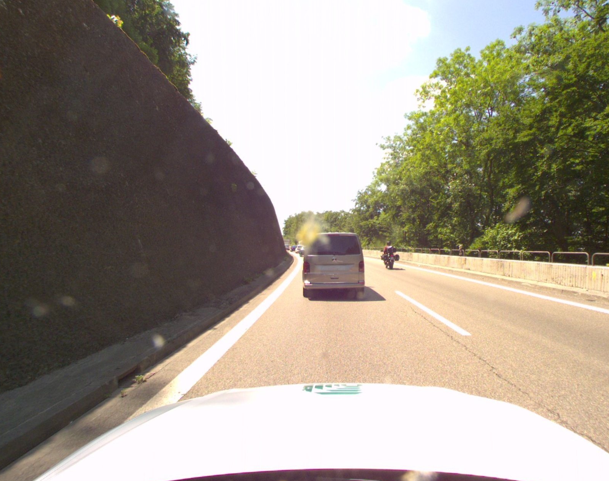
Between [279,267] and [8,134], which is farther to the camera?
[279,267]

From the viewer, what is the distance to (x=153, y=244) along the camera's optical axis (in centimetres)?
759

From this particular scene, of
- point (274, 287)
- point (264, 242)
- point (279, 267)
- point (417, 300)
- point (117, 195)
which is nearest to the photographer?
point (117, 195)

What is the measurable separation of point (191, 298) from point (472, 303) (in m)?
7.13

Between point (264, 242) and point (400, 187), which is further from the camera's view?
point (400, 187)

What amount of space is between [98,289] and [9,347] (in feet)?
5.46

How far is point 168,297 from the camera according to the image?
7538 mm

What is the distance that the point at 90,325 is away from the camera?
5099mm

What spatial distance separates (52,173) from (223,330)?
357cm

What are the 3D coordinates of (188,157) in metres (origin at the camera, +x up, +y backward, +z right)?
(2.53, -11.68, -3.51)

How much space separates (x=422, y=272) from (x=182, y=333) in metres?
16.9

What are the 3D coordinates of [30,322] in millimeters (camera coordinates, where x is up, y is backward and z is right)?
(-879, -4246, -2977)

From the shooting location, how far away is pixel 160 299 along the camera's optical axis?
7.18 meters

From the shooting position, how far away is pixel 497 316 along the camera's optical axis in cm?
763

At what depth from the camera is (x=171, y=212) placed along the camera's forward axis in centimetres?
903

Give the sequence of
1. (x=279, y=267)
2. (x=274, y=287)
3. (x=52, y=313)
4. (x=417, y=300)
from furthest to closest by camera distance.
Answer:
(x=279, y=267), (x=274, y=287), (x=417, y=300), (x=52, y=313)

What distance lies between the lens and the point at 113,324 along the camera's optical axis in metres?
5.65

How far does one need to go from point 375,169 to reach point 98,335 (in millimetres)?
53482

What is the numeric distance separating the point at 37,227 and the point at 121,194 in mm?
2290

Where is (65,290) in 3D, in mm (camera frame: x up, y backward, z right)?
(-632, -4928, -3015)

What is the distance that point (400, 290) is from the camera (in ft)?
41.0

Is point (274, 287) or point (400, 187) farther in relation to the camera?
point (400, 187)

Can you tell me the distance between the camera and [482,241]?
26.2m
